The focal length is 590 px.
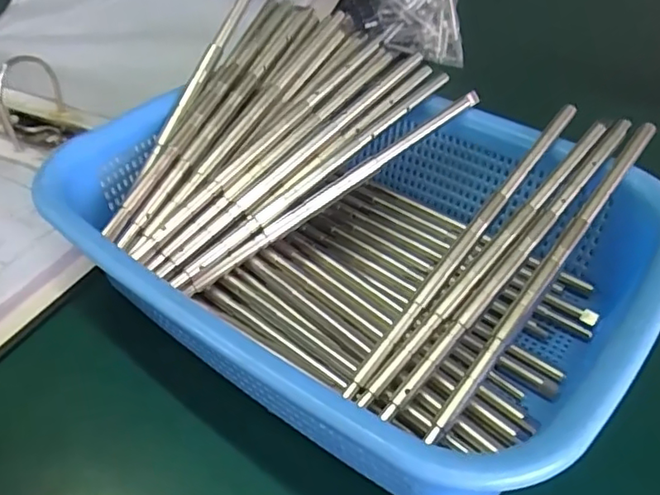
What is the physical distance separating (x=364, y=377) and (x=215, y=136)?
168 mm

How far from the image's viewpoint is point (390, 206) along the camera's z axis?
1.237 feet

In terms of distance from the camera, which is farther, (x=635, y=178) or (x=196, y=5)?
(x=196, y=5)

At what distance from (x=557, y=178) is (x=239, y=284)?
171 millimetres

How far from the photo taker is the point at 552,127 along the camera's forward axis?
0.308m

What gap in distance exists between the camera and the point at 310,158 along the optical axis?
331mm

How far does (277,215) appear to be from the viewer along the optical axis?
0.316 metres

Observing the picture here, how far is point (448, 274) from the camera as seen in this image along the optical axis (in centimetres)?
27.5

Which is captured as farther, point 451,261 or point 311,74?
point 311,74

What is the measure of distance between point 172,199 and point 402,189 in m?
0.151

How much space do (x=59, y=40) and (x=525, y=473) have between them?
54.1 centimetres

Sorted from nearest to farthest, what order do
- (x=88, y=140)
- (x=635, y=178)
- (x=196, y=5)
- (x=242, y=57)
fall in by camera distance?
1. (x=635, y=178)
2. (x=88, y=140)
3. (x=242, y=57)
4. (x=196, y=5)

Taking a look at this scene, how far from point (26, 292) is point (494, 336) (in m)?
0.251

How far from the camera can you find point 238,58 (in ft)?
1.188

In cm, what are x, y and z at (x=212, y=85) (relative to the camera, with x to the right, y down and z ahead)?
(-7.0, -9.6, 35.0)

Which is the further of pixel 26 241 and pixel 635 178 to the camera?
pixel 26 241

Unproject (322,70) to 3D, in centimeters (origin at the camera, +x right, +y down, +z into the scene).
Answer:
(-0.4, -10.9, 36.4)

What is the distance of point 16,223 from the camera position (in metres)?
0.368

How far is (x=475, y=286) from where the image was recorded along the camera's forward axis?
26.7cm

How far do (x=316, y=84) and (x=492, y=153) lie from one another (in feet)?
0.372

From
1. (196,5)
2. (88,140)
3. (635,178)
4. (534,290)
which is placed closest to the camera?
(534,290)

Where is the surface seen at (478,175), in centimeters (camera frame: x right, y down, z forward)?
(8.8, -4.3, 35.0)

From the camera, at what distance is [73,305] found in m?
0.331
